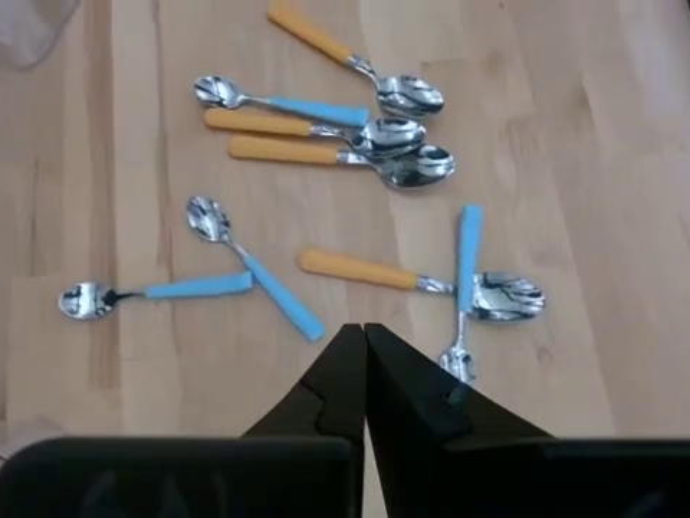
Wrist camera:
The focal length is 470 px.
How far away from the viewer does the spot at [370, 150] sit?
~39 cm
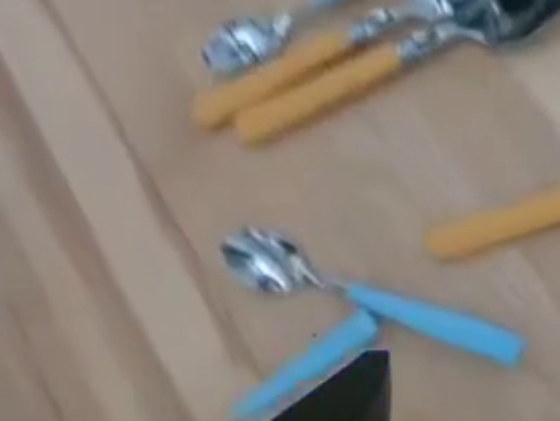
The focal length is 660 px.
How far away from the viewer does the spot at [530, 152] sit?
~29 cm
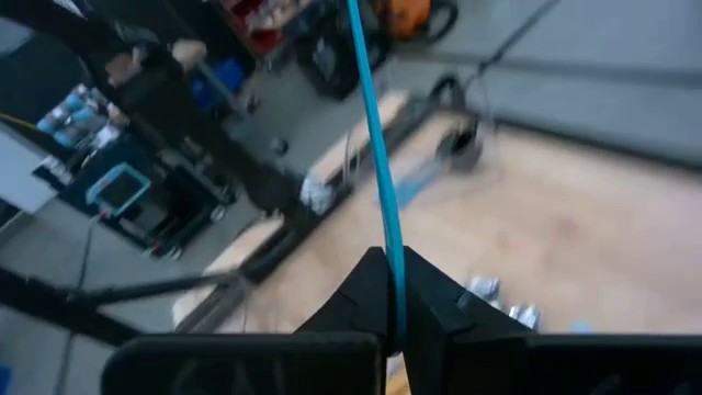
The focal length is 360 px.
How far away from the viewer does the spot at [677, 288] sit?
~36 cm
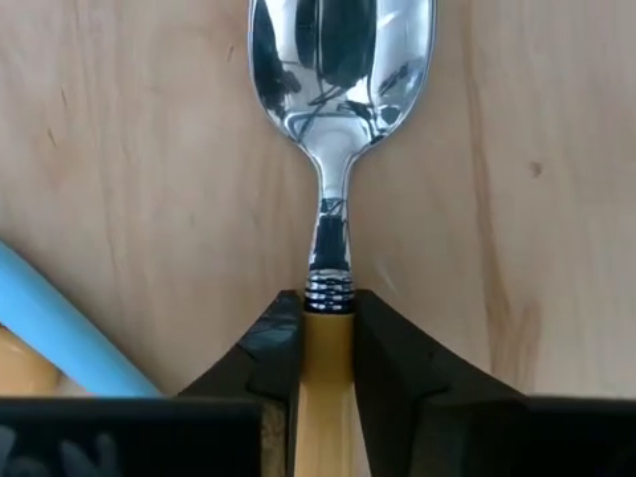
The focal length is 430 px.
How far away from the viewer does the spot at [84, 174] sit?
~9 cm
